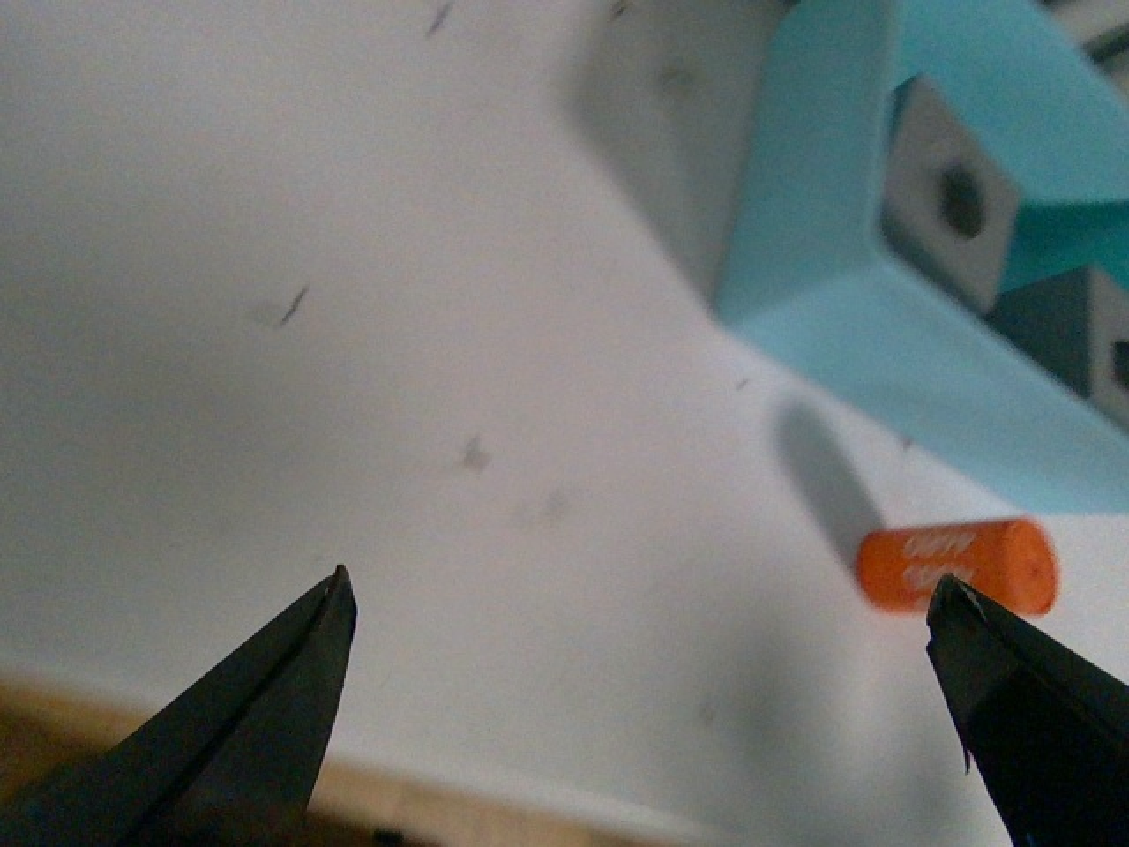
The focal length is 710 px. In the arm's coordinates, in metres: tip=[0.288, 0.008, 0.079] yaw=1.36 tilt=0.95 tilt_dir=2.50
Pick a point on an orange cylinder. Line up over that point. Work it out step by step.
Orange cylinder: pixel (1006, 556)
Where the gripper would land: (332, 619)
Offset right in the image ≈ 0.264 m
Offset up in the image ≈ 0.033 m
Image right, in the arm's axes = (cos(yaw), sin(yaw)) = (cos(1.36), sin(1.36)) = (0.209, 0.978)
Image up, in the arm's axes = (-sin(yaw), cos(yaw)) = (-0.978, 0.209)
Move = offset right · image right + offset up · image up = 0.264 · (0.209, 0.978) + 0.033 · (-0.978, 0.209) = (0.023, 0.265) m
New position = tip + move = (0.288, 0.008) + (0.023, 0.265) = (0.311, 0.273) m
Distance to move = √(0.023² + 0.265²) = 0.266 m
Lined up before moving (within 0.02 m)? 0.266 ≥ 0.02, so no
